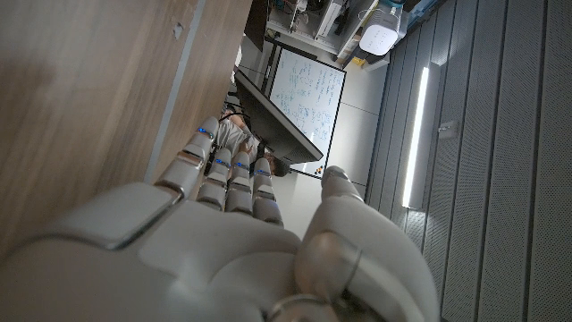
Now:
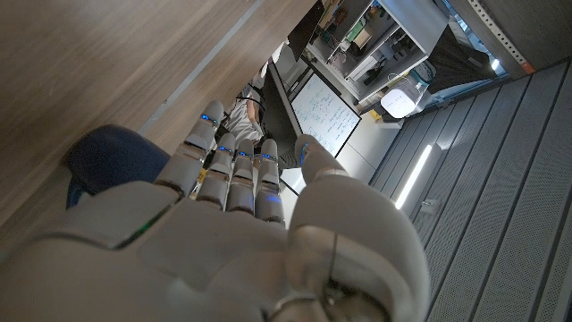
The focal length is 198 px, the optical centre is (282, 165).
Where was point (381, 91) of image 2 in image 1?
[356, 35]
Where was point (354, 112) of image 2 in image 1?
[336, 68]
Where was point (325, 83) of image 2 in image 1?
[297, 53]
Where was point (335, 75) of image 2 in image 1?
[304, 40]
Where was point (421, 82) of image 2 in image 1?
[395, 6]
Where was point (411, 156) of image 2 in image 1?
[410, 87]
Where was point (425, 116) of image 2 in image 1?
[410, 38]
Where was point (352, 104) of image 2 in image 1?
[331, 61]
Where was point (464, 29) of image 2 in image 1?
out of view
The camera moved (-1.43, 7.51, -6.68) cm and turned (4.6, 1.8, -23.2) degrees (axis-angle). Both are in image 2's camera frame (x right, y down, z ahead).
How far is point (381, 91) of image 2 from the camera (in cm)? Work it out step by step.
Same point in image 1: (356, 35)
Lens distortion: small, but non-square pixels can throw off triangulation
Depth by eye ≈ 223.7 cm
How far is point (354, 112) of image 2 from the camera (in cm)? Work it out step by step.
Same point in image 1: (336, 68)
Lens distortion: small, but non-square pixels can throw off triangulation
Depth by eye ≈ 239.2 cm
